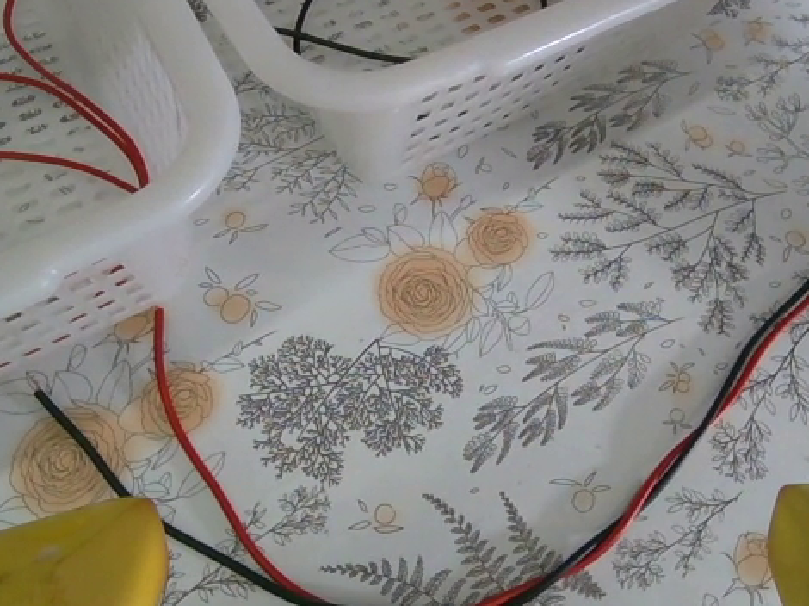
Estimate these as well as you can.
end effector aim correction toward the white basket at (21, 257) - 10.6 centimeters to the left, 0.7 centimeters up
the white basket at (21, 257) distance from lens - 16.0 centimeters
